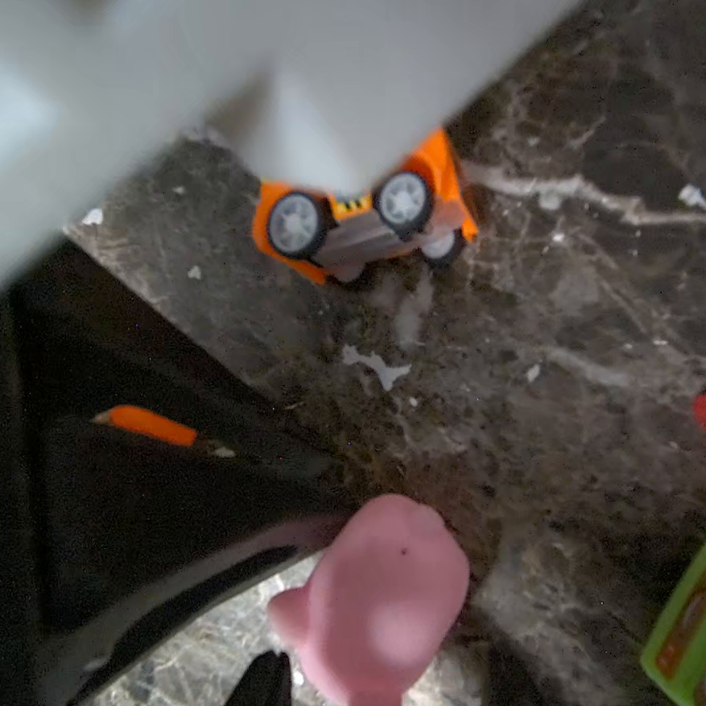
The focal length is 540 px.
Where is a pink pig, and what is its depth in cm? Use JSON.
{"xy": [365, 622], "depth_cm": 10.5}
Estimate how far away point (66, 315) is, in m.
0.08
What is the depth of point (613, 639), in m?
0.11
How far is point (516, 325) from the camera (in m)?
0.12
